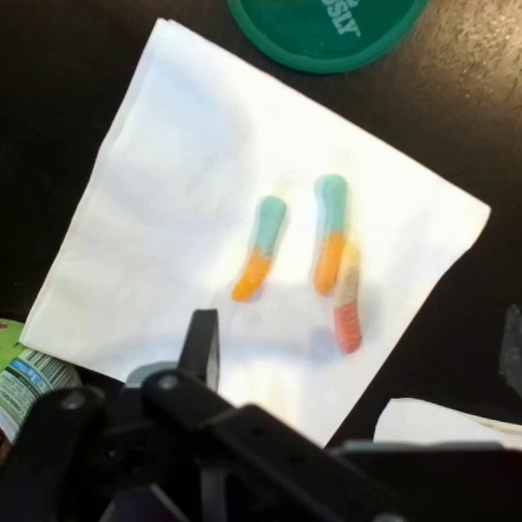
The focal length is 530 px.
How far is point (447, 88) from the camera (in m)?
0.228
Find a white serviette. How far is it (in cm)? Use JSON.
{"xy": [145, 238], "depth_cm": 25.4}
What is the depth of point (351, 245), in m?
0.249
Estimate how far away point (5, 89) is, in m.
0.240
